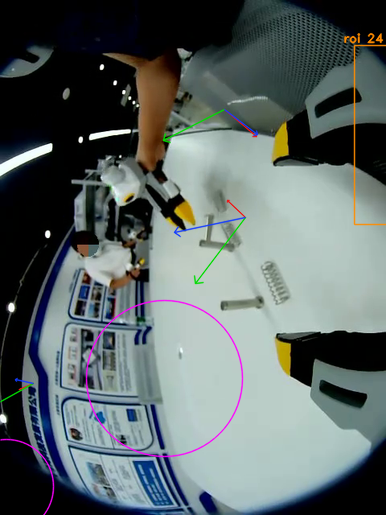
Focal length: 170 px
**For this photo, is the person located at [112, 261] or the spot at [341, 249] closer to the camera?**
the spot at [341, 249]

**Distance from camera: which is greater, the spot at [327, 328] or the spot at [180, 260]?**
the spot at [180, 260]

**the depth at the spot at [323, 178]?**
12.9 centimeters

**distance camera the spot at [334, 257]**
11.8 centimeters

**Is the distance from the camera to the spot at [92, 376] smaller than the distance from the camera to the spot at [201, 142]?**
no

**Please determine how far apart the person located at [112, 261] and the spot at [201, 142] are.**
134.9 centimeters

